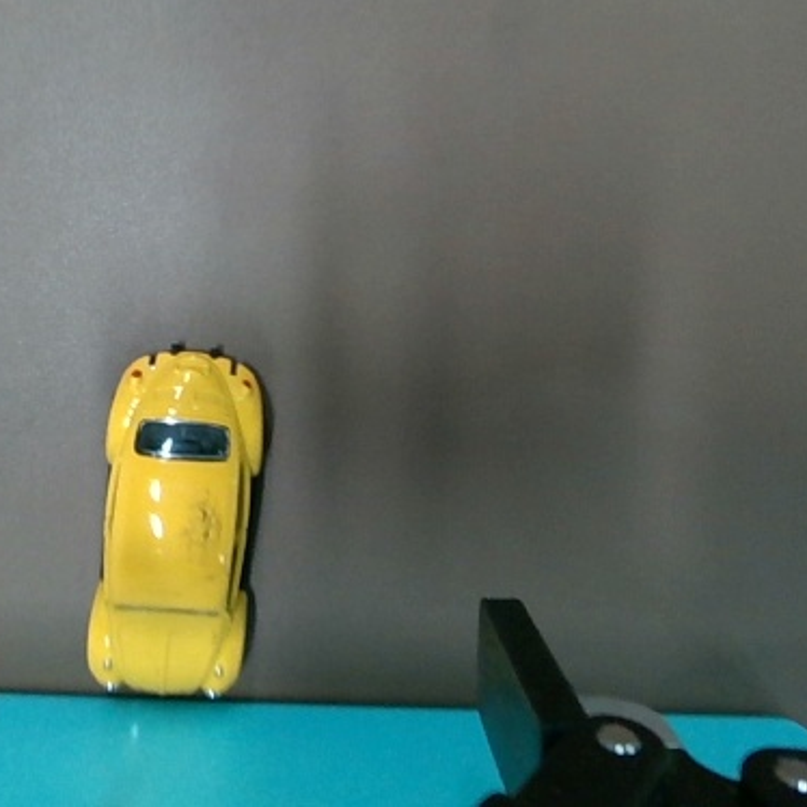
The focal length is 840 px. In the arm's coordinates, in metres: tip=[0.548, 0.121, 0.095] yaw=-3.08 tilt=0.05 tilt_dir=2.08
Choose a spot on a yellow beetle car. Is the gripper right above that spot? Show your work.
Yellow beetle car: pixel (173, 523)
Going straight down, the gripper lands at: (245, 478)
Offset right in the picture ≈ -0.020 m
Offset up in the picture ≈ -0.010 m
Picture right, in the arm's axes = (cos(yaw), sin(yaw)) = (cos(-3.08), sin(-3.08)) = (-0.998, -0.062)
Picture up, in the arm's axes = (-sin(yaw), cos(yaw)) = (0.062, -0.998)
Move = offset right × picture right + offset up × picture up = -0.020 × (-0.998, -0.062) + (-0.010) × (0.062, -0.998) = (0.019, 0.011) m
New position = tip + move = (0.548, 0.121) + (0.019, 0.011) = (0.567, 0.132) m
Distance to move = √(0.019² + 0.011²) = 0.022 m
Lined up (within 0.02 m)? 0.022 ≥ 0.02, so no
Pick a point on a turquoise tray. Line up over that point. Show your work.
Turquoise tray: pixel (238, 754)
Going straight down, the gripper lands at: (245, 478)
Offset right in the picture ≈ -0.004 m
Offset up in the picture ≈ -0.079 m
Picture right, in the arm's axes = (cos(yaw), sin(yaw)) = (cos(-3.08), sin(-3.08)) = (-0.998, -0.062)
Picture up, in the arm's axes = (-sin(yaw), cos(yaw)) = (0.062, -0.998)
Move = offset right × picture right + offset up × picture up = -0.004 × (-0.998, -0.062) + (-0.079) × (0.062, -0.998) = (-0.001, 0.079) m
New position = tip + move = (0.548, 0.121) + (-0.001, 0.079) = (0.547, 0.200) m
Distance to move = √((-0.001)² + 0.079²) = 0.079 m
Lined up to begin with (within 0.02 m)? 0.079 ≥ 0.02, so no
